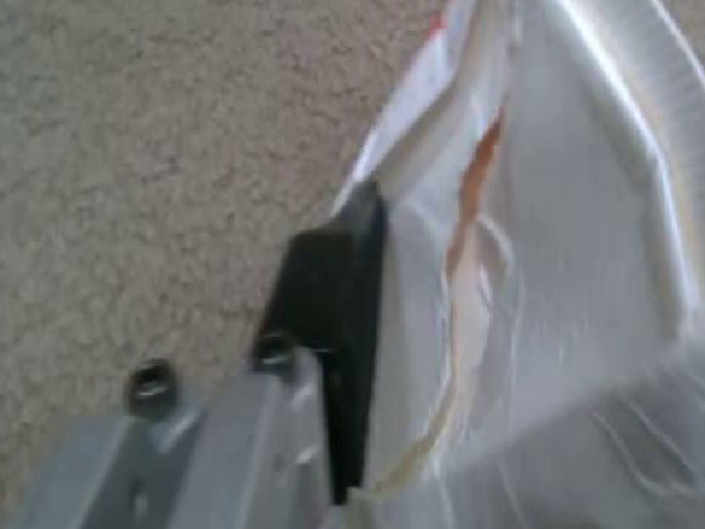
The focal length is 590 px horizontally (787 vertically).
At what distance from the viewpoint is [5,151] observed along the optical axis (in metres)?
0.143

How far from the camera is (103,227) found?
0.142 m

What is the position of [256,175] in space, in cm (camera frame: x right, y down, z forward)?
(-2.4, -1.7, 15.3)

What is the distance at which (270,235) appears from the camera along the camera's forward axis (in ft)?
0.487

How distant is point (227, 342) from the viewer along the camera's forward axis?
0.139 meters

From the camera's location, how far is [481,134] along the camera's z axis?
0.138 m

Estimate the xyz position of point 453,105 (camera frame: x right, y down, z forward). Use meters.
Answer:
(0.025, -0.029, 0.140)

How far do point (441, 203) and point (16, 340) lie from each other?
93 millimetres

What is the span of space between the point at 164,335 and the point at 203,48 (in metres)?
0.060

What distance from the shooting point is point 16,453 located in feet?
0.411

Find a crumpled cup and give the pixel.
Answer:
(562, 305)

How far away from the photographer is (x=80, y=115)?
149mm

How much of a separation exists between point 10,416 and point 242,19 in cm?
9.1

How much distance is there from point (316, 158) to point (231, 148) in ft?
0.069

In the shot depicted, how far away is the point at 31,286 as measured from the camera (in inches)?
5.33
